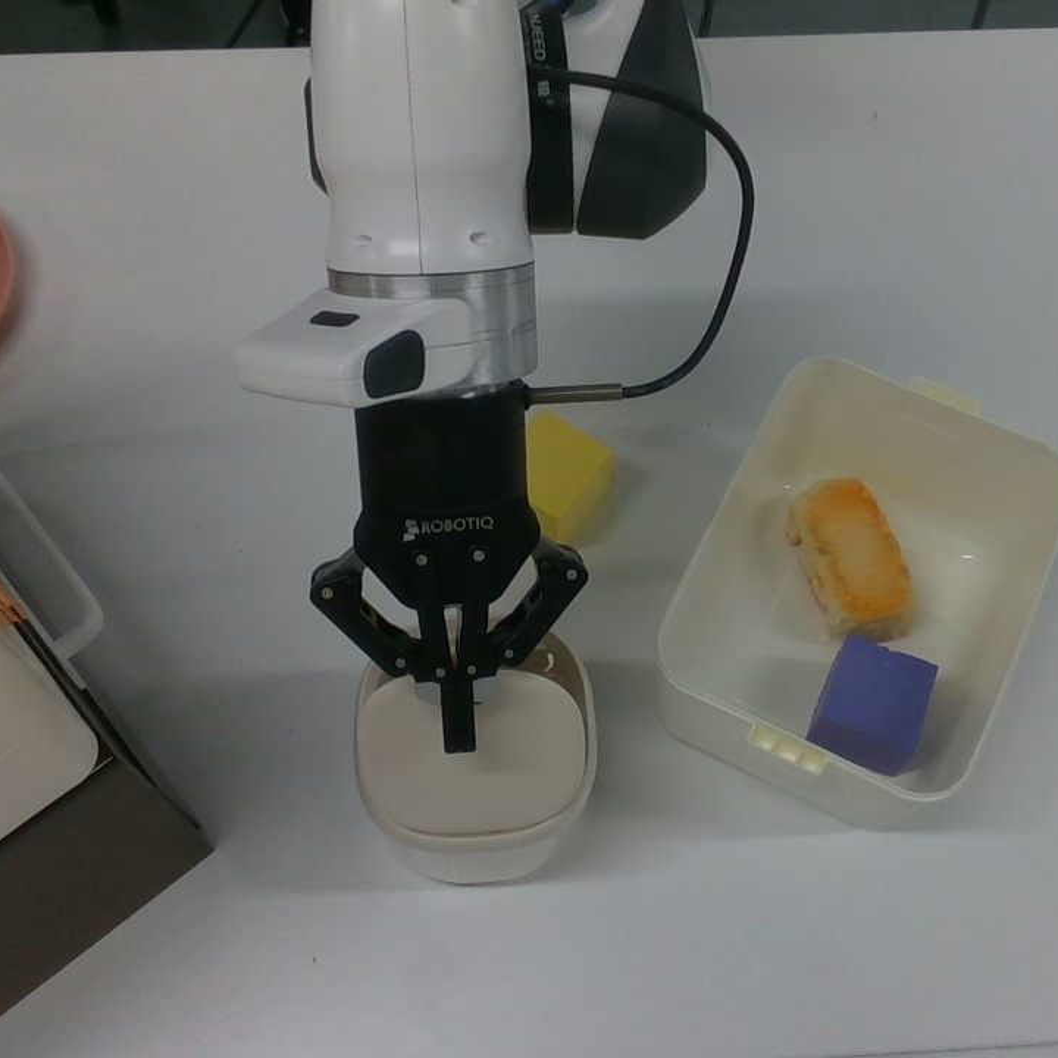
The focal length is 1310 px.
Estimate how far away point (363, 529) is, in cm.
57.9
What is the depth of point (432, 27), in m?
0.493
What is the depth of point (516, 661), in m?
0.607
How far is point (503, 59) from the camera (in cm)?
51.1
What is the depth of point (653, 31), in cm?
58.8
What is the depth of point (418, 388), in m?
0.545
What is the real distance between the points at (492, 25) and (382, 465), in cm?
18.1
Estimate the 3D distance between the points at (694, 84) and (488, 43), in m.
0.125
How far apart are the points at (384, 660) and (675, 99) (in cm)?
28.4
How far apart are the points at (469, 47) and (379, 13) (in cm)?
3.5
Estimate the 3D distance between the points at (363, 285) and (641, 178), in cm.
14.7
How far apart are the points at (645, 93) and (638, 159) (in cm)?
2.8
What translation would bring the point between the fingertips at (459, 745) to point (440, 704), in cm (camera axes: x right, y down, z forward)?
-0.7, -2.2, -1.5
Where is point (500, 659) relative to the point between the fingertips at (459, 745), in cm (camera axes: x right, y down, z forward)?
2.1, -4.4, -2.3
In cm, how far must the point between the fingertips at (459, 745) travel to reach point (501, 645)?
5.8
